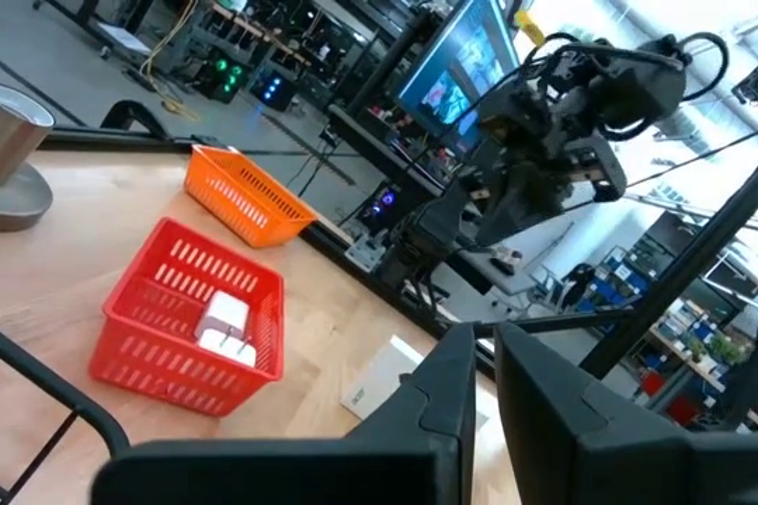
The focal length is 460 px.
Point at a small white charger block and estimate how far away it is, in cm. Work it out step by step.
Pixel: (225, 317)
Endpoints: (204, 313), (246, 323)
Apparent span = sqrt((246 - 204)^2 + (323 - 313)^2) = 43 px
Physical span ≈ 3.5 cm
Distance from the camera = focal length * physical span / apparent span = 460 * 3.5 / 43 = 37.4 cm
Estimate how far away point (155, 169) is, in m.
0.560
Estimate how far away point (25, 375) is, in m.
0.127
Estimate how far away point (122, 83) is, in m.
3.062
